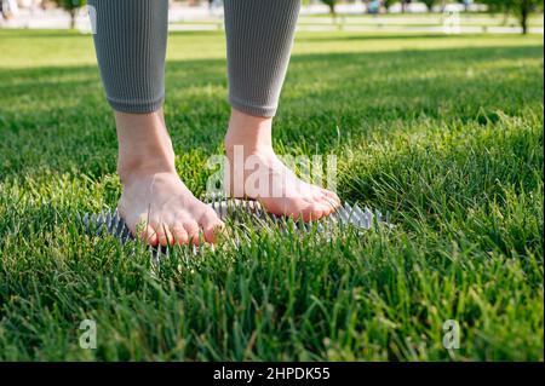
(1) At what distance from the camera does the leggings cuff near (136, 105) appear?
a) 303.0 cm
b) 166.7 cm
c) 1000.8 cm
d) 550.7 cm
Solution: b
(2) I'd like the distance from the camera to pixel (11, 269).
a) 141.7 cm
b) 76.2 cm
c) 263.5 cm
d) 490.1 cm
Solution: a
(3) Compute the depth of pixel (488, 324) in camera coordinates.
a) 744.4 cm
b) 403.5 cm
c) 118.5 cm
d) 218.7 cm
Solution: c
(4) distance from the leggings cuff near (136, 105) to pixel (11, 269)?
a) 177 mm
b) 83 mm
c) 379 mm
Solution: c
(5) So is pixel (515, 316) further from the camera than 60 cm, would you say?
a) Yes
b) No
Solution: a
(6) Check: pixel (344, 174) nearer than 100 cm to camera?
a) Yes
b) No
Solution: b
